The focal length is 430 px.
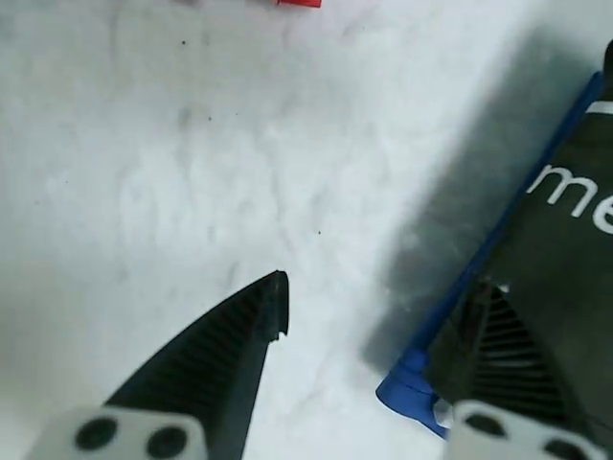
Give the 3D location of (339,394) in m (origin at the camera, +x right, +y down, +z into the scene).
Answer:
(0.012, 0.082, 0.216)

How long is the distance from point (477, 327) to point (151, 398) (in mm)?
75

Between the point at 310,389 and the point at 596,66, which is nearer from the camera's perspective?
the point at 596,66

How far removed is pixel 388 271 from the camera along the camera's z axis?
0.200m

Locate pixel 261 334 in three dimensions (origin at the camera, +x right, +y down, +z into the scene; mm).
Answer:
(-14, 27, 114)

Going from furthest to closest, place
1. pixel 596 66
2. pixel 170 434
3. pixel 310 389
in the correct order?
pixel 310 389
pixel 596 66
pixel 170 434

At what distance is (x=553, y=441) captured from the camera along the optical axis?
6.9 centimetres

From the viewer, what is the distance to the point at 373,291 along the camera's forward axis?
0.202m

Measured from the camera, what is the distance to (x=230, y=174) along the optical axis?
0.184m

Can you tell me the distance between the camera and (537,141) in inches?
7.36

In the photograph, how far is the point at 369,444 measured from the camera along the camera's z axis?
22.5 centimetres

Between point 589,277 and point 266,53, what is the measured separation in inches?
5.61

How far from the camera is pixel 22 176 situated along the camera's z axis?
0.180 metres

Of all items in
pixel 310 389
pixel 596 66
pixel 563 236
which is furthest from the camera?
pixel 310 389

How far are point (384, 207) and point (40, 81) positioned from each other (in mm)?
149

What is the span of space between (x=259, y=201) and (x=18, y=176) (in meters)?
0.100

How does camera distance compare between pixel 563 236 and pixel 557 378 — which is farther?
pixel 563 236

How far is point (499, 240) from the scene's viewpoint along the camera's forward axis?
0.160 metres

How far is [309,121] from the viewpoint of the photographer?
0.180 m

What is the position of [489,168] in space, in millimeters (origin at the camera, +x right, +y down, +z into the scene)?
(76, -27, 189)

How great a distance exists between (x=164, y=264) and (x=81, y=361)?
0.064m

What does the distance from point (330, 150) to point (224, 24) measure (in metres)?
0.064
